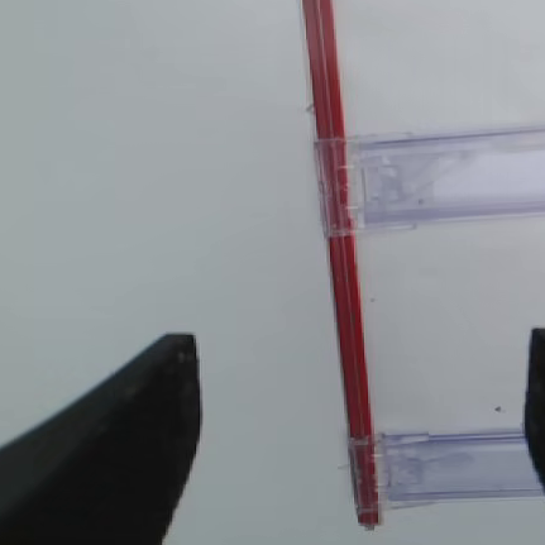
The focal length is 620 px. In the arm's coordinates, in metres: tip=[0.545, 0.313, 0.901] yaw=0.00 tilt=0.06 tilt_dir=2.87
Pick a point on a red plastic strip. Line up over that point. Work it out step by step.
Red plastic strip: pixel (334, 224)
Where the gripper would land: (377, 187)
Offset right in the picture ≈ -0.017 m
Offset up in the picture ≈ -0.016 m
Picture right, in the arm's axes = (cos(yaw), sin(yaw)) = (cos(0.00), sin(0.00)) = (1.000, 0.000)
Picture up, in the arm's axes = (-sin(yaw), cos(yaw)) = (0.000, 1.000)
Move = offset right · picture right + offset up · picture up = -0.017 · (1.000, 0.000) + (-0.016) · (0.000, 1.000) = (-0.017, -0.016) m
New position = tip + move = (0.545, 0.313) + (-0.017, -0.016) = (0.528, 0.297) m
Length of the move = √((-0.017)² + (-0.016)²) = 0.023 m
Lined up before moving (within 0.02 m)? 0.023 ≥ 0.02, so no
